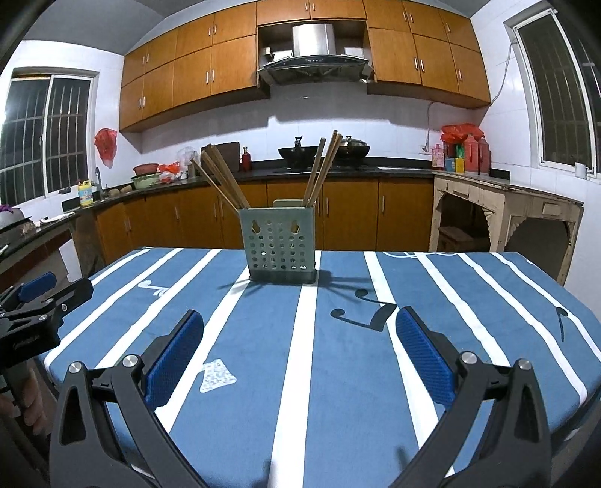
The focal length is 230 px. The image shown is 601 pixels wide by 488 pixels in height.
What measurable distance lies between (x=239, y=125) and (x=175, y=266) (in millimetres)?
1884

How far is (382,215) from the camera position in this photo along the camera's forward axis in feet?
4.99

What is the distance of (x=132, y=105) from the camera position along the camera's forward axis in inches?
63.15

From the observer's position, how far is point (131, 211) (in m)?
1.54

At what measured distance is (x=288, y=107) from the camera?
6.073 ft

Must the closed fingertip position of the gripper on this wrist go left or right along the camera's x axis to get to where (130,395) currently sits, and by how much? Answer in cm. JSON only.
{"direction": "left", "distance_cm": 5.3}

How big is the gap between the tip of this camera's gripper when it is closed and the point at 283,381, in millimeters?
149

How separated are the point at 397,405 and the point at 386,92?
217.7 cm

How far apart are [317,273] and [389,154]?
71.94 inches

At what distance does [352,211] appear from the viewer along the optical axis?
1.54 metres

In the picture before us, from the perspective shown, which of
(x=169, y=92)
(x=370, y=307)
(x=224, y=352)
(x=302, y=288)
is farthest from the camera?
(x=169, y=92)

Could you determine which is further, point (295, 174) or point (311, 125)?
point (311, 125)

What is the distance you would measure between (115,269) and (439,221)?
5.633 feet

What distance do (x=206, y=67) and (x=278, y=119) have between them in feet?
2.76

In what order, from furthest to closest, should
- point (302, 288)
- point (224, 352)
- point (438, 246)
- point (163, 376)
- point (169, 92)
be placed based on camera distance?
point (169, 92) > point (438, 246) > point (302, 288) > point (224, 352) > point (163, 376)

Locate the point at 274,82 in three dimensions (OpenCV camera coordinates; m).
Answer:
(-0.223, -1.433, 1.684)

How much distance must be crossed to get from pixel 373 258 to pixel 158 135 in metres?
2.67

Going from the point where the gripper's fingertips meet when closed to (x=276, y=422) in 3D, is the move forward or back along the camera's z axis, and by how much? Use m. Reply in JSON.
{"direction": "forward", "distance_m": 0.042}

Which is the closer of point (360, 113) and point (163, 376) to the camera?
point (163, 376)

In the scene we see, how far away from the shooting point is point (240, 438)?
0.15 meters

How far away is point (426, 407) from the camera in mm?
165

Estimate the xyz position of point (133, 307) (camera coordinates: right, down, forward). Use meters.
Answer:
(-0.312, 0.120, 0.343)

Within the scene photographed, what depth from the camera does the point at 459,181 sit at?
98.3 centimetres

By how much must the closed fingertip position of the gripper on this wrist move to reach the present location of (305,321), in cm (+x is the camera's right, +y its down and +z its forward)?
(0.7, 7.7, 19.5)

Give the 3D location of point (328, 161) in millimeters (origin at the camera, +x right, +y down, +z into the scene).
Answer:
(43, -125, 338)

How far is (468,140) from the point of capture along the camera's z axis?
1.40 meters

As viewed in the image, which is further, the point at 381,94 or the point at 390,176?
the point at 381,94
